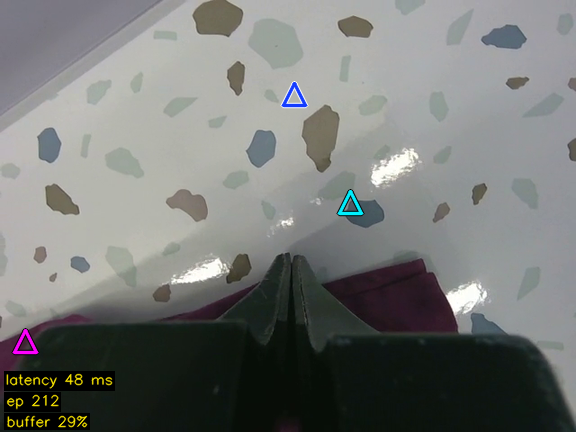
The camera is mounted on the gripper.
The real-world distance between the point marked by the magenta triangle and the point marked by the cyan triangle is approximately 6.6 inches.
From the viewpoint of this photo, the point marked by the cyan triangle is 5.9 inches away.
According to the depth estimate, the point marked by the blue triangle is 5.8 inches from the camera.
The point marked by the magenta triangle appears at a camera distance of 6.6 inches.
